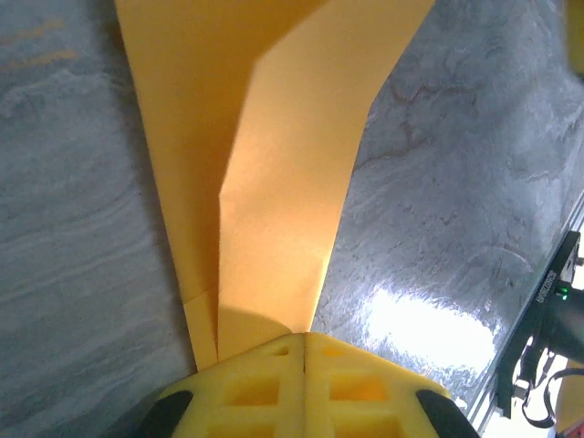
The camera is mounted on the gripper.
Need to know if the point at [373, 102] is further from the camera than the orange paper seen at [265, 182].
yes

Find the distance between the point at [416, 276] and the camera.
approximately 138 mm

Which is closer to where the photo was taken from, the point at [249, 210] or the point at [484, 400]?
the point at [249, 210]

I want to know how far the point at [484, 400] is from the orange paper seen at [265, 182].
approximately 270 mm

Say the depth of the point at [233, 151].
approximately 67 mm

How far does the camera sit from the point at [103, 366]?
approximately 60 mm

